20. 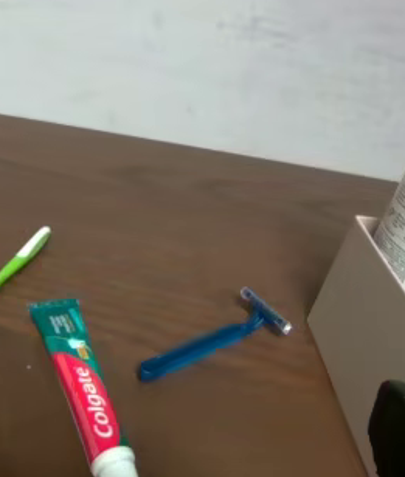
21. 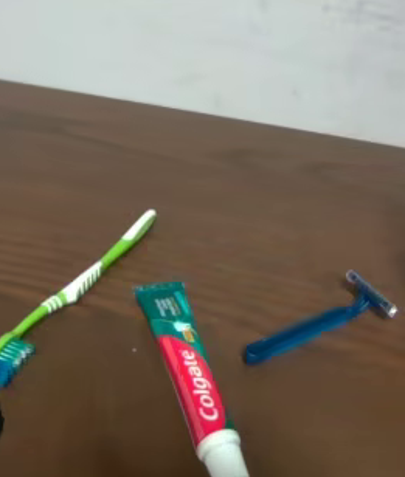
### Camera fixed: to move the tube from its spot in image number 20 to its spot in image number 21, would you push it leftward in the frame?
no

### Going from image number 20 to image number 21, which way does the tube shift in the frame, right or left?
right

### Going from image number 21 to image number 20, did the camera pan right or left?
right

